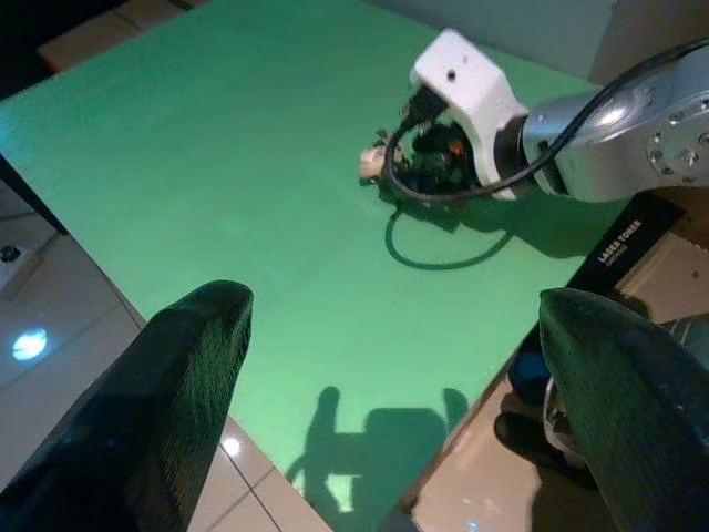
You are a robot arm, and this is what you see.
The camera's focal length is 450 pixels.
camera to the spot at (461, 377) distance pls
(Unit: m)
0.299

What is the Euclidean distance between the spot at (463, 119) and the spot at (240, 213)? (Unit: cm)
21.1

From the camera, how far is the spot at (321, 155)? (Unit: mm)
429

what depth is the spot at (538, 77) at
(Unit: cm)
47.6

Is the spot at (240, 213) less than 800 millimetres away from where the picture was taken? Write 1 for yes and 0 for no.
1

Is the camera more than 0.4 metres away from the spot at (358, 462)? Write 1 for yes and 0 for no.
0

